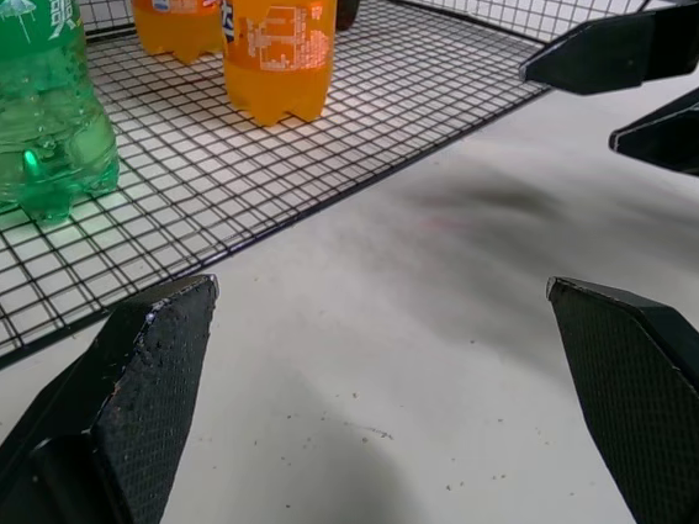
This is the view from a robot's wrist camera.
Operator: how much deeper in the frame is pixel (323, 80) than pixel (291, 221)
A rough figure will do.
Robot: 0.06 m
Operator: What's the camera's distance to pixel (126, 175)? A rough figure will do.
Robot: 0.23 m
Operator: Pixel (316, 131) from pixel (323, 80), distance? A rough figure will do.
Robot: 0.03 m
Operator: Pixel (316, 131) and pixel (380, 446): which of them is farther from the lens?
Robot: Pixel (316, 131)
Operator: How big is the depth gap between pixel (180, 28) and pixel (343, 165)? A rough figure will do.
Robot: 0.06 m
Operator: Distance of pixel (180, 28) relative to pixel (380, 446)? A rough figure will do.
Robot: 0.30 m
